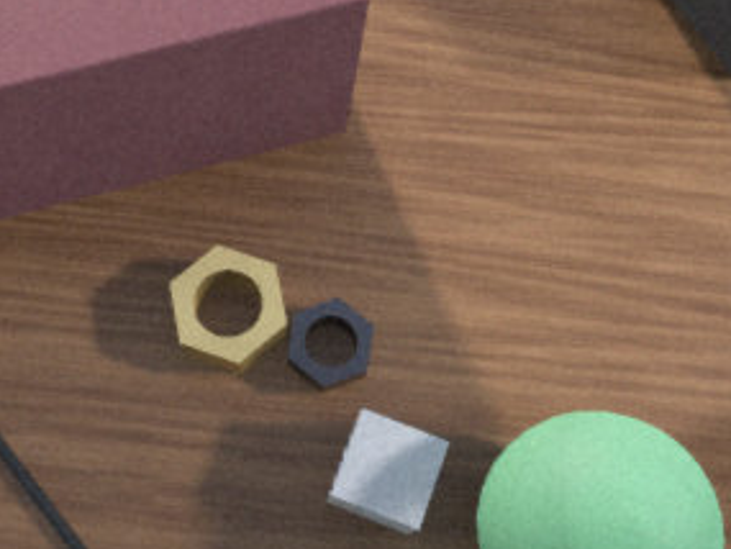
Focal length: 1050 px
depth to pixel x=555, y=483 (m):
0.212
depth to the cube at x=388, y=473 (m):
0.233
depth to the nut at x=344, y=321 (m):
0.255
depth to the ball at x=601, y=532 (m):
0.206
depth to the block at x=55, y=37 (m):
0.206
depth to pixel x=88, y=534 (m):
0.243
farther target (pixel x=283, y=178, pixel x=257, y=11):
pixel x=283, y=178
